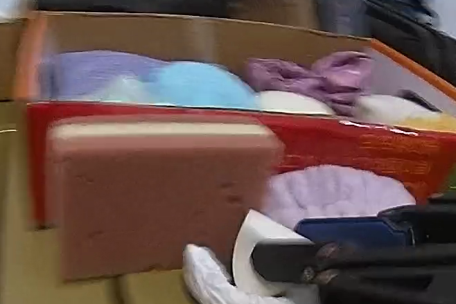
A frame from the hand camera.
<question>Which half of the frame is the worse place to drop a tool that must not touch the pink sponge, right or left?</question>
<answer>left</answer>
<question>Moving the red box at (427, 161) the greatest distance sideways to touch a side border, which border, right or left, would it touch?</question>
<answer>left</answer>
<question>Pulling the red box at (427, 161) to centre it in the picture: is the leading edge its left or right side?</question>
<answer>left</answer>
